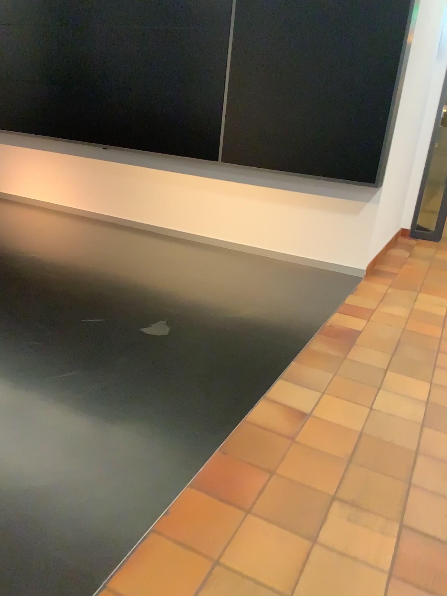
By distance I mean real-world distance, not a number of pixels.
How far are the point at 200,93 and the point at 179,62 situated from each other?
37 centimetres

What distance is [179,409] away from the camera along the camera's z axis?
2.34 m

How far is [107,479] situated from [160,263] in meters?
2.87

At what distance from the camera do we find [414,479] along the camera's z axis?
202 centimetres

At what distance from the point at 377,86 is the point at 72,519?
3.83 metres

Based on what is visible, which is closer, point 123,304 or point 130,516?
point 130,516

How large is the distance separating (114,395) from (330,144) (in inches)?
118

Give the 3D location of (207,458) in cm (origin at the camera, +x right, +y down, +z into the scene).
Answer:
(-6, 69, 203)

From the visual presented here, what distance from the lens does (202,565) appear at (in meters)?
1.54

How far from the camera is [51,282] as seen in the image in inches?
151

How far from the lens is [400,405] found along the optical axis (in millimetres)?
2568

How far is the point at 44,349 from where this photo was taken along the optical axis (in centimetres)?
277

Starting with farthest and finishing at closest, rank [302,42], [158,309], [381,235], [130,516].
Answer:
1. [381,235]
2. [302,42]
3. [158,309]
4. [130,516]

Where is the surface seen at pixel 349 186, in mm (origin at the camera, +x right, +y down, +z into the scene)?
(1124, -934, 4383)

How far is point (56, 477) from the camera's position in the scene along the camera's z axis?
6.02 ft

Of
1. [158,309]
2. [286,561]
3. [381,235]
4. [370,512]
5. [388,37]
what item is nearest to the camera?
[286,561]

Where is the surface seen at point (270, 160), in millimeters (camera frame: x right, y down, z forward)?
(442, -1219, 4598)

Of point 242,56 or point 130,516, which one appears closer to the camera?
point 130,516

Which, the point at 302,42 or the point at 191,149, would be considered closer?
the point at 302,42

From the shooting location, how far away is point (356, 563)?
1.61 m

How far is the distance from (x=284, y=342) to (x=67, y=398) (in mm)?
1422

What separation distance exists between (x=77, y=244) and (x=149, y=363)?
2.50m

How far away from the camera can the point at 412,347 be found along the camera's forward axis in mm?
3271
